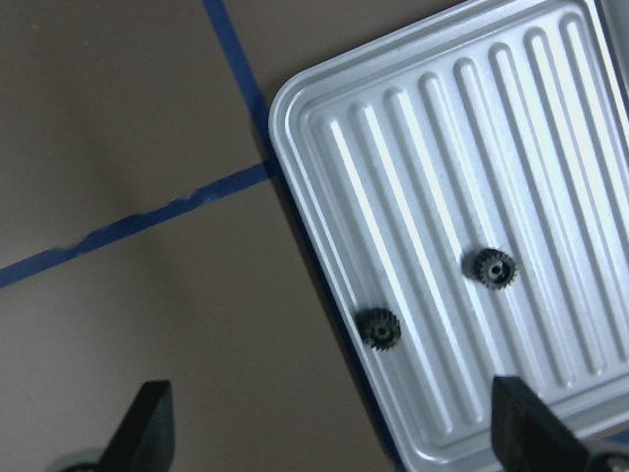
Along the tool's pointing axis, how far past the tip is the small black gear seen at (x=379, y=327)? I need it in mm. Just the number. 139
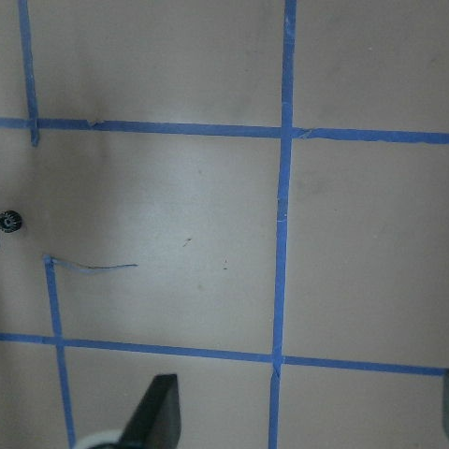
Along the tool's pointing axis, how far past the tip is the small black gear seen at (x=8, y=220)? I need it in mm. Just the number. 292
